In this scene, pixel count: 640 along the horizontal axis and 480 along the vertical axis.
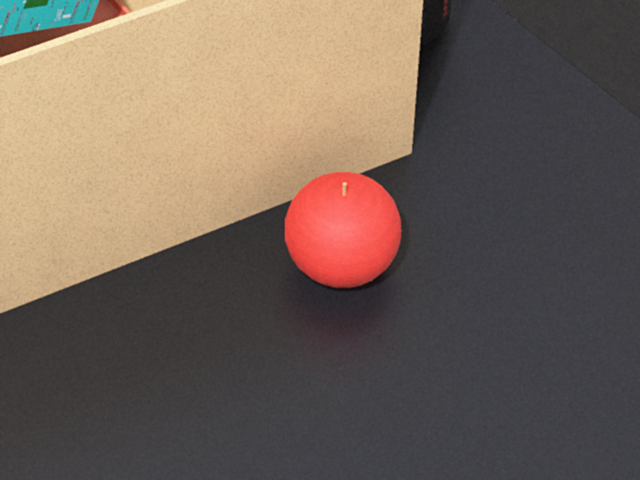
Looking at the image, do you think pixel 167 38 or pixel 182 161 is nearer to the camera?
pixel 167 38

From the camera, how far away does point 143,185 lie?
1.312m

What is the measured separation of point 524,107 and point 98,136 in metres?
0.353

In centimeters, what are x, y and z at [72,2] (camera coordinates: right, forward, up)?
(-16.9, 137.6, 16.2)

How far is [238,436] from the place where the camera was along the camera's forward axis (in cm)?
127.3

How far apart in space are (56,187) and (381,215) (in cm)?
21.0

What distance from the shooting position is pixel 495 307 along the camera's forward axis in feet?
4.404

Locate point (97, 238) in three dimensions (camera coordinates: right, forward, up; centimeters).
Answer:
(-14.7, 132.7, 0.1)

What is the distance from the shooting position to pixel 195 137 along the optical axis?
130.3 cm

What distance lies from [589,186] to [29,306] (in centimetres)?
39.8

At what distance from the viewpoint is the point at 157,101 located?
4.136ft

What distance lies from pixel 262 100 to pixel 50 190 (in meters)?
0.150

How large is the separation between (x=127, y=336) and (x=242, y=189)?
13.0cm

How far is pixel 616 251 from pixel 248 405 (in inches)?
11.04

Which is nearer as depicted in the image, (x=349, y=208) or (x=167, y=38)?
(x=167, y=38)

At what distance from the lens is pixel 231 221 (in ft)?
4.543

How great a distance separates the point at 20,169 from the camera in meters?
1.244

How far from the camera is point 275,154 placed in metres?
1.356

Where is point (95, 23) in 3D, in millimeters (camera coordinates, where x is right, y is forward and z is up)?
(-162, 1457, 157)

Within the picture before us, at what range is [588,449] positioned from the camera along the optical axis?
1.271 meters
